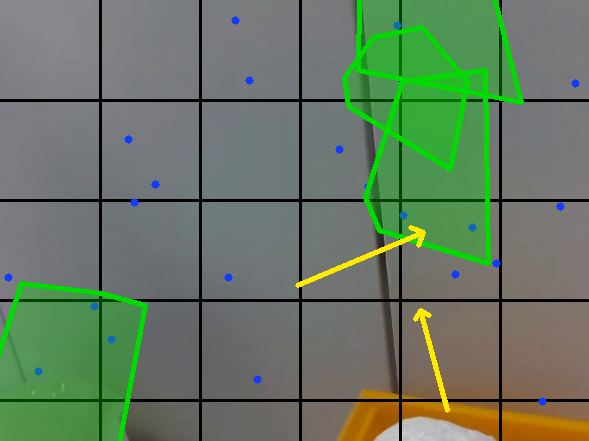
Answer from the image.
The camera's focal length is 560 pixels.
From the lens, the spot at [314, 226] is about 38 cm away.
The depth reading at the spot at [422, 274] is 36 cm.
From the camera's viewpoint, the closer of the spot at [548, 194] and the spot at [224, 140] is the spot at [548, 194].
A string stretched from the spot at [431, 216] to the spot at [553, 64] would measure 11 cm.
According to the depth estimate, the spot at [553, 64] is 29 cm from the camera.
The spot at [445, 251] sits 35 cm from the camera.
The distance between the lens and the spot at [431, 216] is 34 cm.
